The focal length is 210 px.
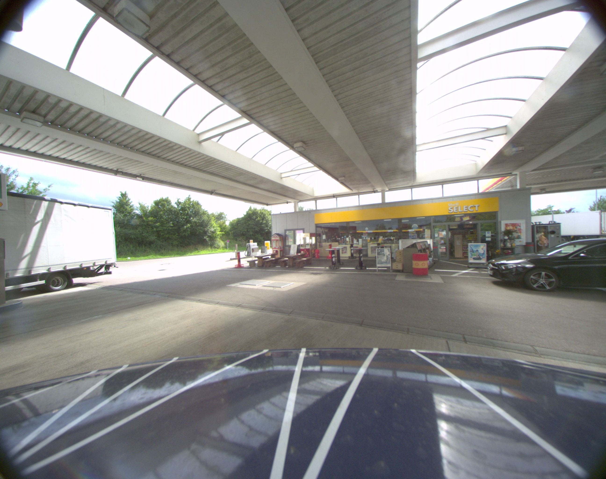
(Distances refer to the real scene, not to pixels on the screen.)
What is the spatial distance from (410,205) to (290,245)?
974 centimetres

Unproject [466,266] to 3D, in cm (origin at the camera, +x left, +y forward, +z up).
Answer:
(-868, 1137, -132)

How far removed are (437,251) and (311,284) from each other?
10016 mm

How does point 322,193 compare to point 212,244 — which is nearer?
point 322,193

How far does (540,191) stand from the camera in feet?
55.7

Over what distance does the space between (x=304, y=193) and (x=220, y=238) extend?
27057 millimetres

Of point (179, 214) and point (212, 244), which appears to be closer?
point (179, 214)

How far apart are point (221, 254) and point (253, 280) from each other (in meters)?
21.6

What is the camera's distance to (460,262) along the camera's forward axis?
12.9 m

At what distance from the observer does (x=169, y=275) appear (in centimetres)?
1309

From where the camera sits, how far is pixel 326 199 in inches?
682

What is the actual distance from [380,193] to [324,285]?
10.0 metres

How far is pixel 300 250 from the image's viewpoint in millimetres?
17321

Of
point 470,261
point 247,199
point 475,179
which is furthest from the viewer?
point 247,199

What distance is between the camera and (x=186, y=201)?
3181 cm

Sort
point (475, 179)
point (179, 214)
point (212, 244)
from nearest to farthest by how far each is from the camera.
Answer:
point (475, 179)
point (179, 214)
point (212, 244)

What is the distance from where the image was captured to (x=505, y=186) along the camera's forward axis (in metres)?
14.9

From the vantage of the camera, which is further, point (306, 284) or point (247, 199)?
point (247, 199)

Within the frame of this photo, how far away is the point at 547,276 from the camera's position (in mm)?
5847

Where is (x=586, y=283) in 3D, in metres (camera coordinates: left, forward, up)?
(-7.29, 5.48, -1.08)

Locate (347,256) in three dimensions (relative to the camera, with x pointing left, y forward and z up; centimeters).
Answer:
(-333, 1637, -115)

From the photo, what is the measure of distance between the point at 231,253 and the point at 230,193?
17924 mm

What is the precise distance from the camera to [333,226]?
1861cm
